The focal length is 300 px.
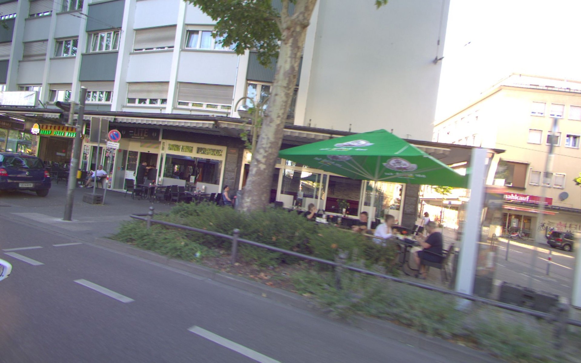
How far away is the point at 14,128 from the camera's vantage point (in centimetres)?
1829

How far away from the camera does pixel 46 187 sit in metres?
10.9

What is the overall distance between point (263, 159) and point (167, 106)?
10.0 m

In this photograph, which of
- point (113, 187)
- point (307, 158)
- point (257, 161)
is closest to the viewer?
point (257, 161)

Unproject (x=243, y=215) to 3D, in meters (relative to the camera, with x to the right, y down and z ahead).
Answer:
(-0.98, 0.50, 6.07)

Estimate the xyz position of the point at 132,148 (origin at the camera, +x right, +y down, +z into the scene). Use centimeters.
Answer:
(-884, -223, 1662)

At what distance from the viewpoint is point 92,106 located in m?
16.6

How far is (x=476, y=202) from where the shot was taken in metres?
4.34

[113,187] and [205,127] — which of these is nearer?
[205,127]

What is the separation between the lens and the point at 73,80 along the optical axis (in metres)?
17.3

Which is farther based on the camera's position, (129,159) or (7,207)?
(129,159)

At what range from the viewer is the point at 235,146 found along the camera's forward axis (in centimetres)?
1409

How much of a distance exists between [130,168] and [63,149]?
11030 millimetres

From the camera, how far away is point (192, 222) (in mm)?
6048

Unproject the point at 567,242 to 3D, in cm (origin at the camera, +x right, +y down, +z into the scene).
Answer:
(2592, 482, 2809)

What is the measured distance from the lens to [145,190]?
1442cm

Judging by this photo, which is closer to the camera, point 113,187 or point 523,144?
point 113,187

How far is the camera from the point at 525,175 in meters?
32.3

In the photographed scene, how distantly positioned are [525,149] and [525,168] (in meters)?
2.03

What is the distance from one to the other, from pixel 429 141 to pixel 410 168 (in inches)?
200

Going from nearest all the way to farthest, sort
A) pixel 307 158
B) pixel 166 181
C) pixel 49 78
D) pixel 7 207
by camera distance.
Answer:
pixel 307 158 → pixel 7 207 → pixel 166 181 → pixel 49 78

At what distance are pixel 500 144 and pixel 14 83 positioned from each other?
4367 centimetres

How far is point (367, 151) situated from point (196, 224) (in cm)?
376
